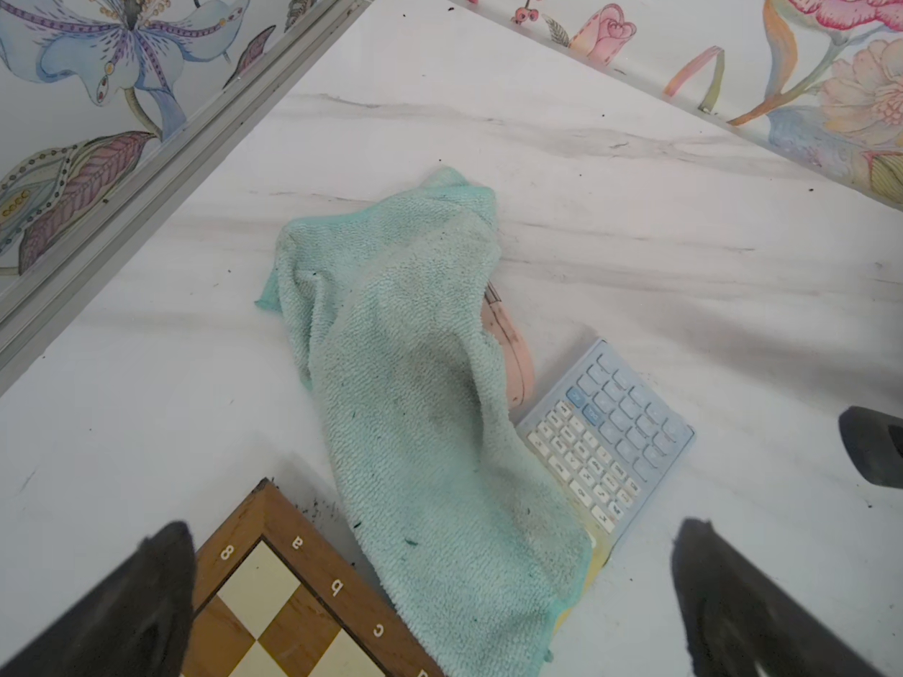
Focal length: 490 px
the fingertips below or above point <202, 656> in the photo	above
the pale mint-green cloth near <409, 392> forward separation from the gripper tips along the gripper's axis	5.3 in
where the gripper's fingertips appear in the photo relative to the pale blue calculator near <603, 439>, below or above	below
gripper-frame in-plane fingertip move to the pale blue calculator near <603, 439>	right 3.9 in, then down 4.8 in
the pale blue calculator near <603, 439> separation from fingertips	8.6 in
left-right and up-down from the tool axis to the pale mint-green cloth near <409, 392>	left 0.6 in, then down 2.9 in
